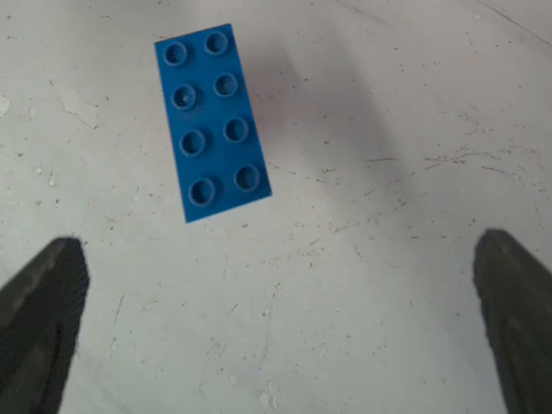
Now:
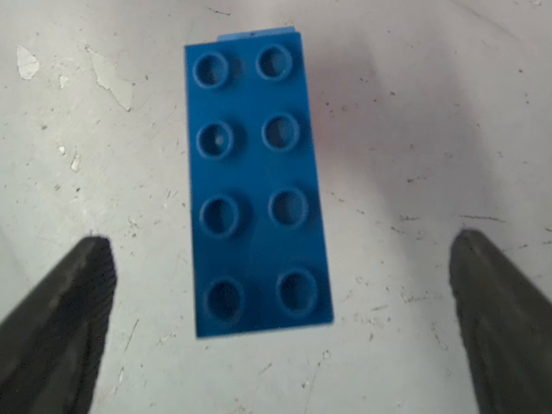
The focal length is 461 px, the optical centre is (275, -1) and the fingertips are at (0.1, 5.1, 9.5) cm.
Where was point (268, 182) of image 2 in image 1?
[221, 117]
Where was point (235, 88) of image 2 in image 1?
[192, 63]
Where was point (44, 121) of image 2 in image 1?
[19, 149]
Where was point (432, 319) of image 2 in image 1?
[354, 241]
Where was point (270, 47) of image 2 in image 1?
[213, 33]
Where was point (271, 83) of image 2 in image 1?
[215, 56]
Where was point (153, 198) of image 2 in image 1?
[124, 195]
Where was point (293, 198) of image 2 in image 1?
[238, 124]
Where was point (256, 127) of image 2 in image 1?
[209, 84]
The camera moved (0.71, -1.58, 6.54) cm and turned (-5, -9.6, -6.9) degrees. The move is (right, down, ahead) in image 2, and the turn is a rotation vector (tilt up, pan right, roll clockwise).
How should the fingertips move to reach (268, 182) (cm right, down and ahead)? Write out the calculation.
Same point in image 1: (221, 117)
Lens distortion: small
With the camera's turn undone = (221, 117) rotated by (5, 9.6, 6.9) degrees = (288, 72)
Disparity in y = 72 - 182 = -110 px
Pixels from centre = 72 - (-1) = 73 px
Depth = (focal length * move down - pixels from centre * move ahead) / disparity = (461 * (-1.58) - 73 * 6.54) / (-110) = (-728.38 - 477.42) / (-110) = -1205.8 / (-110) = 11.0 cm
Right of the camera ~ -0.2 cm
Down from the camera ~ 4.0 cm
From the fingertips = (right, down, depth) - fingertips = (-0.2, 4.0, 11.0) - (0.1, 5.1, 9.5) = (-0.3, -1.1, 1.5) cm
Would closing now pinch that exact spot? no
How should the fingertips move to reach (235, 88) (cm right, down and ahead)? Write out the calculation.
Same point in image 1: (192, 63)
Lens distortion: small
With the camera's turn undone = (192, 63) rotated by (5, 9.6, 6.9) degrees = (266, 16)
Disparity in y = 16 - 88 = -72 px
Pixels from centre = 16 - (-1) = 17 px
Depth = (focal length * move down - pixels from centre * move ahead) / disparity = (461 * (-1.58) - 17 * 6.54) / (-72) = (-728.38 - 111.18) / (-72) = -839.56 / (-72) = 11.7 cm
Right of the camera ~ -1.0 cm
Down from the camera ~ 2.1 cm
From the fingertips = (right, down, depth) - fingertips = (-1.0, 2.1, 11.7) - (0.1, 5.1, 9.5) = (-1.1, -3.0, 2.2) cm
Would closing now pinch that exact spot? no
